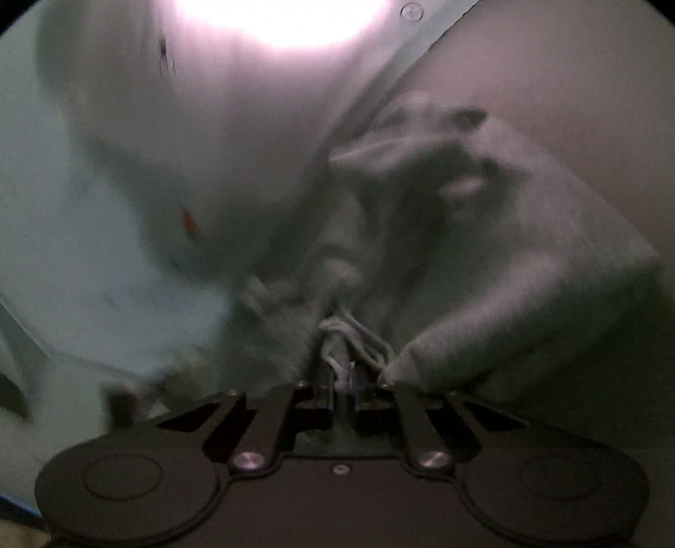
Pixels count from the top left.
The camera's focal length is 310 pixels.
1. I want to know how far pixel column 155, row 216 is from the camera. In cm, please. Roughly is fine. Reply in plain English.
The camera sees pixel column 155, row 216 at a depth of 45 cm.
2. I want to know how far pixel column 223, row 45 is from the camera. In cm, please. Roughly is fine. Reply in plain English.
Pixel column 223, row 45 has a depth from the camera of 25 cm.
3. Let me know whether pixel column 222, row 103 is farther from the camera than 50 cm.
No
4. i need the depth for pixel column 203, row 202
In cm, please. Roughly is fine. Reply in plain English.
The distance between the lens and pixel column 203, row 202 is 44 cm.
